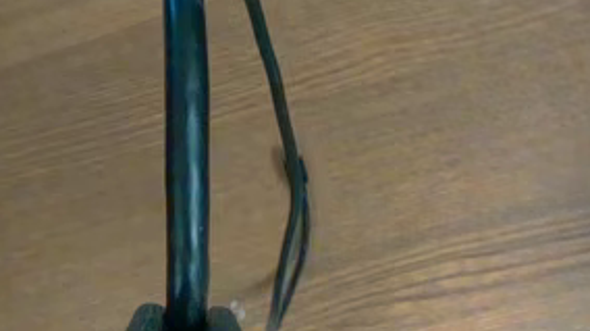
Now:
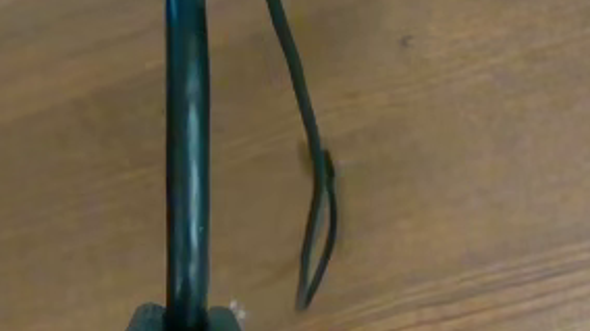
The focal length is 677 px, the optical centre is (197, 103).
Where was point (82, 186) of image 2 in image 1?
[114, 125]
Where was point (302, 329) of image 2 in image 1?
[340, 276]
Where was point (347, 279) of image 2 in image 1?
[388, 228]
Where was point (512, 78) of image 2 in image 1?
[567, 27]
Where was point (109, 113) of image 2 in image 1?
[143, 50]
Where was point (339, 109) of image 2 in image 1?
[385, 53]
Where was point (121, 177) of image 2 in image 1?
[155, 117]
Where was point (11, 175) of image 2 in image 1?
[41, 112]
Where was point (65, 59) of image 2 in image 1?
out of view
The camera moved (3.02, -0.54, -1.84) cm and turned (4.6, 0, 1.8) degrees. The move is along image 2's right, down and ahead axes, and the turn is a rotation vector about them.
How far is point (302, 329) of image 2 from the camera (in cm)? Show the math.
Match in image 1: (340, 276)
Lens distortion: small
With the camera's turn undone = (340, 276) rotated by (-4.6, 0, -1.8) degrees = (350, 330)
Parallax in x = 350 - 302 = 48 px
Pixels from centre = 350 - 197 = 153 px
Depth = (focal length * move right - pixels from centre * move ahead) / parallax = (677 * 3.02 - 153 * (-1.84)) / 48 = (2044.54 - (-281.52)) / 48 = 2326.06 / 48 = 48.5 cm
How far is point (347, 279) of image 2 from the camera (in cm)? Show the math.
Match in image 1: (388, 228)
Lens distortion: small
With the camera's turn undone = (388, 228) rotated by (-4.6, 0, -1.8) degrees = (396, 279)
Parallax in x = 396 - 347 = 49 px
Pixels from centre = 396 - 197 = 199 px
Depth = (focal length * move right - pixels from centre * move ahead) / parallax = (677 * 3.02 - 199 * (-1.84)) / 49 = (2044.54 - (-366.16)) / 49 = 2410.7 / 49 = 49.2 cm
